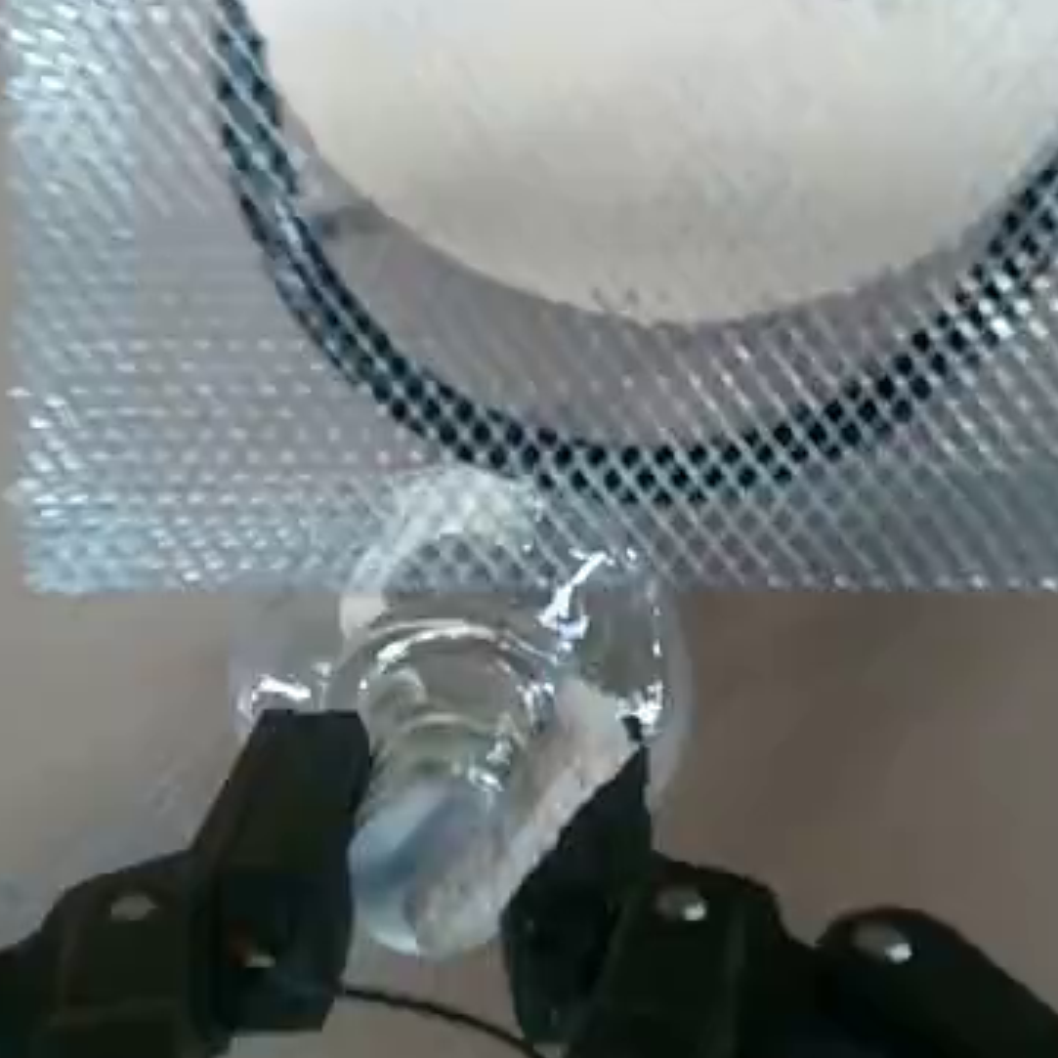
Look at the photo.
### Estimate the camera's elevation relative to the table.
233 millimeters.

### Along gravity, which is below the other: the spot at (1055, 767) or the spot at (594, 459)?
The spot at (1055, 767).

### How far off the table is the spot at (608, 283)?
129 millimeters.

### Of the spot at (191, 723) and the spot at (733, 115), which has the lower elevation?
The spot at (191, 723).

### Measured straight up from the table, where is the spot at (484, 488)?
127 millimeters.

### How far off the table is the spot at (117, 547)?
130 millimeters.

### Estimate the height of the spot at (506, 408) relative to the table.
127 millimeters.

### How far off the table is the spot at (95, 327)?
129 millimeters.

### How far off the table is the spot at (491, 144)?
129 millimeters.

